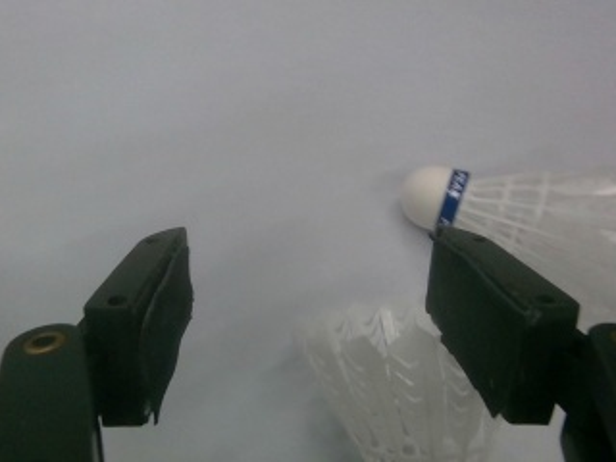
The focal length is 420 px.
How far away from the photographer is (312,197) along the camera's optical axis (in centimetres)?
17.9

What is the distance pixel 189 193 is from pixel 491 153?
14.3 cm

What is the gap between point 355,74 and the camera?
21.9cm

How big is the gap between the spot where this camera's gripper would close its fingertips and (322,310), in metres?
0.048

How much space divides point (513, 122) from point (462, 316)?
0.548 feet

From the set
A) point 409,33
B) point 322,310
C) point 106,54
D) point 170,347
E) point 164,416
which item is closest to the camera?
point 170,347

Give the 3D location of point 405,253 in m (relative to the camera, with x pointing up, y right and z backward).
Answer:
(-0.009, 0.039, -0.174)

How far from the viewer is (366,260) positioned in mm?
169

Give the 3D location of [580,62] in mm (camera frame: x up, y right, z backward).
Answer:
(96, 155, -252)

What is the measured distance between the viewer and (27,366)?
0.057m

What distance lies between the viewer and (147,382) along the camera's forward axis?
6.9 centimetres

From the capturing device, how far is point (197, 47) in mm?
211

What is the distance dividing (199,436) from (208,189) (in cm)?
9.3

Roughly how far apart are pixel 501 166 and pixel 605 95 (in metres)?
0.091

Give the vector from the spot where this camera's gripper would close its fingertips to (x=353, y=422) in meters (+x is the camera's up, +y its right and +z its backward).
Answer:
(-0.050, 0.014, -0.012)

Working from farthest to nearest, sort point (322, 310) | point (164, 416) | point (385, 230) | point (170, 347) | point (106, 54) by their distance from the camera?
point (106, 54) > point (385, 230) > point (322, 310) > point (164, 416) > point (170, 347)

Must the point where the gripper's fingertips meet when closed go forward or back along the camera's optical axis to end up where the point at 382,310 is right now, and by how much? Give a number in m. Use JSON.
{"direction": "forward", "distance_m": 0.037}

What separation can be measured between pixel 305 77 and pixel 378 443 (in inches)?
6.58

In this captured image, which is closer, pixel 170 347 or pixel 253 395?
pixel 170 347

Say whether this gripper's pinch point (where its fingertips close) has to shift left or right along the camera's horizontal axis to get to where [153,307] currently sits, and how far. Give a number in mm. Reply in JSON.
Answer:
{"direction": "left", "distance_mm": 27}

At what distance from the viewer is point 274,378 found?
0.465 ft

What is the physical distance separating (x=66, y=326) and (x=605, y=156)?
0.247 m

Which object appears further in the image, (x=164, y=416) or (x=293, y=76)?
(x=293, y=76)

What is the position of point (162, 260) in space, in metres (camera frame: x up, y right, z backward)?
(-0.006, -0.030, -0.083)

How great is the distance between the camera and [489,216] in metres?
0.155

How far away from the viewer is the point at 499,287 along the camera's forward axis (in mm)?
77

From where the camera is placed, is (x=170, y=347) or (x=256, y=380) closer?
(x=170, y=347)
